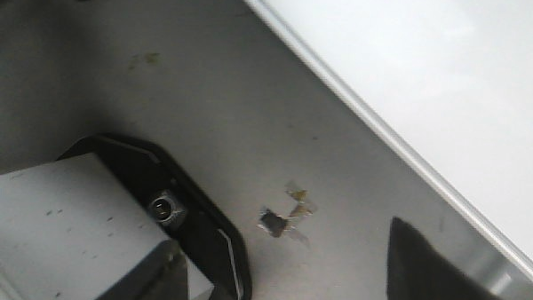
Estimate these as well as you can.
the whiteboard seen at 426,27 L/R = right
axial distance tip to the whiteboard seen at 426,27 (millimetres) = 249
